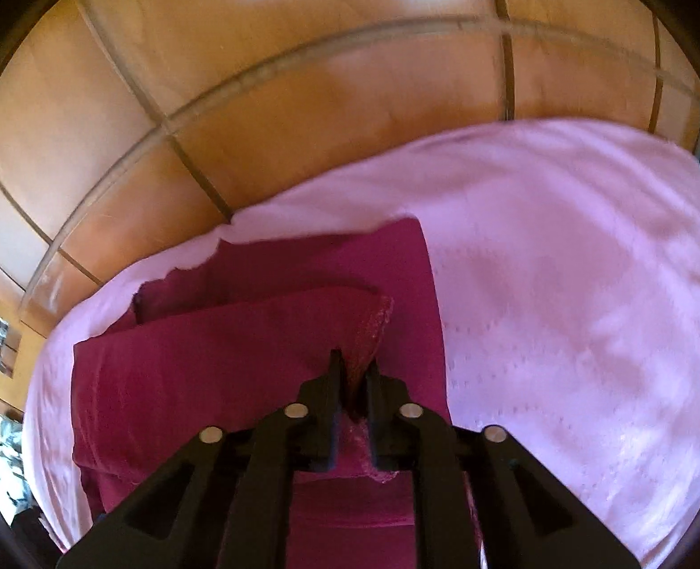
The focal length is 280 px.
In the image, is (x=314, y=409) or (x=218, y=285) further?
(x=218, y=285)

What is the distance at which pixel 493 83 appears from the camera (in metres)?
0.23

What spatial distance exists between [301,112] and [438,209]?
7.14 inches

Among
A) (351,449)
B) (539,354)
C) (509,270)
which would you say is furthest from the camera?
(509,270)

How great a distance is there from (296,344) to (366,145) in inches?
10.01

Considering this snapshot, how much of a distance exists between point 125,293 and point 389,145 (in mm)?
411

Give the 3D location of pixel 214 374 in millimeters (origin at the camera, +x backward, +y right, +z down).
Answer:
(-144, -80, 53)

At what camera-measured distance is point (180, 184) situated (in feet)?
0.97

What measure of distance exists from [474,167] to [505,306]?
0.14 m

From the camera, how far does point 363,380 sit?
0.10 metres

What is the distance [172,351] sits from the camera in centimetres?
15.6

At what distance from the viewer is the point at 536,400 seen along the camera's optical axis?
117mm

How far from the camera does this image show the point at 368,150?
0.989ft

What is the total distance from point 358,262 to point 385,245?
0.063 ft

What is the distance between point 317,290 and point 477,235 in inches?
4.81

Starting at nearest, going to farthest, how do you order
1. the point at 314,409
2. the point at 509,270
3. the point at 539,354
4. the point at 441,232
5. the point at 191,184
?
the point at 314,409, the point at 539,354, the point at 509,270, the point at 441,232, the point at 191,184

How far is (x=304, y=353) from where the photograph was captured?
5.44 inches

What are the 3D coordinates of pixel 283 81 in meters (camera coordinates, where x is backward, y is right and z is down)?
(-0.219, -0.067, -0.208)

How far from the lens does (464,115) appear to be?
0.27 meters

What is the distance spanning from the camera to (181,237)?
0.37m

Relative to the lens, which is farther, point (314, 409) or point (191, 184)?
point (191, 184)

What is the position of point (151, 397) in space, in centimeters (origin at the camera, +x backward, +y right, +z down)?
(-14.1, -13.6, 7.7)

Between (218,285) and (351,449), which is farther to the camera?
(218,285)
